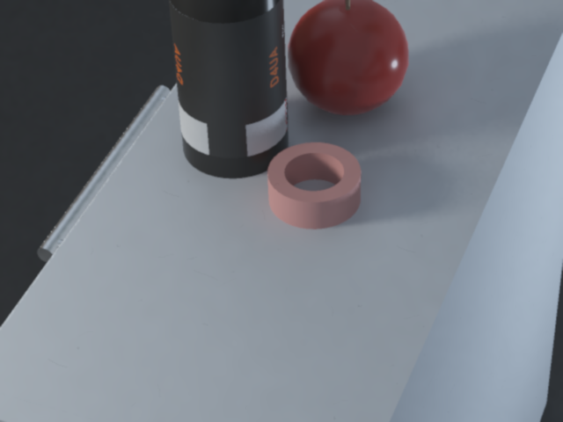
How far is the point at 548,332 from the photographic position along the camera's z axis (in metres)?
1.24

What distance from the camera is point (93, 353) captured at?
79.1 centimetres

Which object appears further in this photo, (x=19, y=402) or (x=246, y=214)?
(x=246, y=214)

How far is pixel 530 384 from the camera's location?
1212mm

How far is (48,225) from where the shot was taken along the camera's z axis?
1.52 metres

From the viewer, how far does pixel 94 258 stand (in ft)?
2.76

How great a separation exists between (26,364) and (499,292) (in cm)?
31.8

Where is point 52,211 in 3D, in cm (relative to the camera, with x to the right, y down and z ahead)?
(-21.9, 0.0, 153.5)

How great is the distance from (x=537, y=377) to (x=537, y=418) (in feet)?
0.22

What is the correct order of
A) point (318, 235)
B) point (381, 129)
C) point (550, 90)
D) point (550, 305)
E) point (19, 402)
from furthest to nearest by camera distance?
point (550, 305) > point (550, 90) > point (381, 129) > point (318, 235) > point (19, 402)

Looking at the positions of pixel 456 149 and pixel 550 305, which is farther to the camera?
pixel 550 305

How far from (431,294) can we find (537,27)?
0.804 ft

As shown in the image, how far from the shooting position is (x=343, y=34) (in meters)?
0.89

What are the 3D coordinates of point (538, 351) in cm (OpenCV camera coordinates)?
(19.4, 10.6, 121.2)

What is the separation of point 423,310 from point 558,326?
24.37 inches

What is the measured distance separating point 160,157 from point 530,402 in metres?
0.46

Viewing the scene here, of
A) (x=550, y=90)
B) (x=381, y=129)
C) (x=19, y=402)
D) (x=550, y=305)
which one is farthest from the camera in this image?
(x=550, y=305)

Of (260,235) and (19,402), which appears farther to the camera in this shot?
(260,235)

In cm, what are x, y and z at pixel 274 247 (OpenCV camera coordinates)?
(-0.3, 1.9, 84.5)

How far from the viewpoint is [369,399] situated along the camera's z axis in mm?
763

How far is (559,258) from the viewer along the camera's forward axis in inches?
47.61

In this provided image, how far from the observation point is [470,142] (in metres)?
0.91

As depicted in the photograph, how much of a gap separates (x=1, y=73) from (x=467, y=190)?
0.93m
